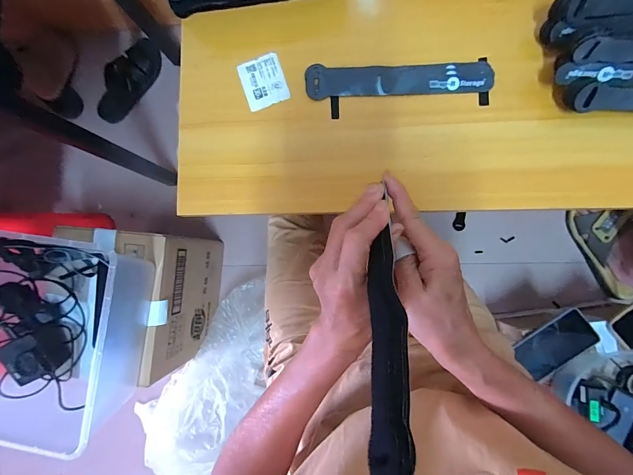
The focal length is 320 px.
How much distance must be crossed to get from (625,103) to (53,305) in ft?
2.96

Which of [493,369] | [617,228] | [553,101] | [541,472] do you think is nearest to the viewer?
[541,472]

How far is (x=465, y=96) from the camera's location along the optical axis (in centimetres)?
35.2

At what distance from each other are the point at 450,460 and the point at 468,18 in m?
0.43

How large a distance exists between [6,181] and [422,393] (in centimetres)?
131.2

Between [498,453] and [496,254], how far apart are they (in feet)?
2.25

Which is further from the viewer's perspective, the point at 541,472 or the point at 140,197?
the point at 140,197

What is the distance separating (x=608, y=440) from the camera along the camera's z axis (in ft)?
0.87

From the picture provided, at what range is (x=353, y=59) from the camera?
36.3cm

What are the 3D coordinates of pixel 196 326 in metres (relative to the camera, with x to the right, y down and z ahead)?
(-0.281, 0.208, 0.755)

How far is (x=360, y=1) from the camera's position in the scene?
36.5 centimetres

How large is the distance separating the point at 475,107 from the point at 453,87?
32 mm

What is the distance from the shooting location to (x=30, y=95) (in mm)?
880

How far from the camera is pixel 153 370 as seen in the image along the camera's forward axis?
1.983 ft

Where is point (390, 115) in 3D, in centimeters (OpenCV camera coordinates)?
(8.2, -13.6, 36.0)

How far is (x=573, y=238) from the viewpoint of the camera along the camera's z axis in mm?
793

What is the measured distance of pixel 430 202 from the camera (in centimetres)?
35.0

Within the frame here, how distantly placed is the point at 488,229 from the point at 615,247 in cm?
25.6

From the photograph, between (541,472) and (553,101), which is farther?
(553,101)

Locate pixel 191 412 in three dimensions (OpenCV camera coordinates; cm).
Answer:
(-31.2, 43.5, 80.5)

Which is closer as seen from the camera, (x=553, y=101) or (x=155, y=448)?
(x=553, y=101)

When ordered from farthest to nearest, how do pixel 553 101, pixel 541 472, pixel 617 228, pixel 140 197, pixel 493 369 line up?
1. pixel 140 197
2. pixel 617 228
3. pixel 553 101
4. pixel 493 369
5. pixel 541 472

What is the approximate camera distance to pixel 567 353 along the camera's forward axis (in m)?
0.63
